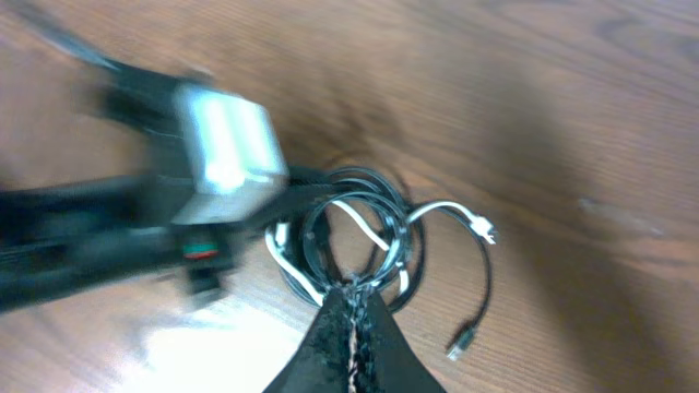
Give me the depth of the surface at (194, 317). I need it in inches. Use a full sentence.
The distance between the lens and the surface at (194, 317) is 12.8 in.

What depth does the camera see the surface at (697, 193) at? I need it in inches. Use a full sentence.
The scene depth at the surface at (697, 193) is 14.0 in.

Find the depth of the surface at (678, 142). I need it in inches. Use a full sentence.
The estimated depth of the surface at (678, 142) from the camera is 14.5 in.

